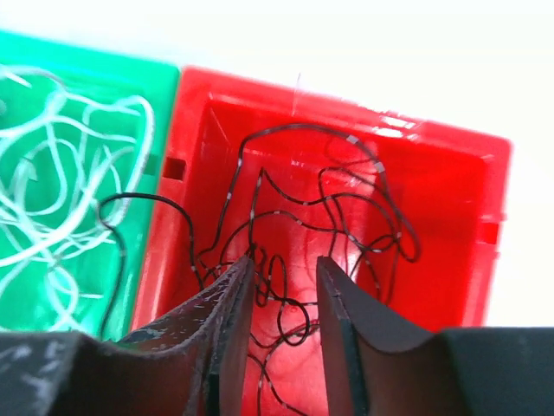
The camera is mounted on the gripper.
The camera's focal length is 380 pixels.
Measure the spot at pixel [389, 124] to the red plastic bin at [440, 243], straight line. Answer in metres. Somewhere around 0.058 m.
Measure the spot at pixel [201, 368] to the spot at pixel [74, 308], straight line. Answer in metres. Somewhere around 0.155 m.
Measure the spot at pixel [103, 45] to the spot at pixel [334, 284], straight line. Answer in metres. Somewhere around 0.184 m.
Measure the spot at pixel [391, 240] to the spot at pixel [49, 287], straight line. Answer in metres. Somewhere around 0.176 m.
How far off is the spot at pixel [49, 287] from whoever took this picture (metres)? Roughly 0.190 m.
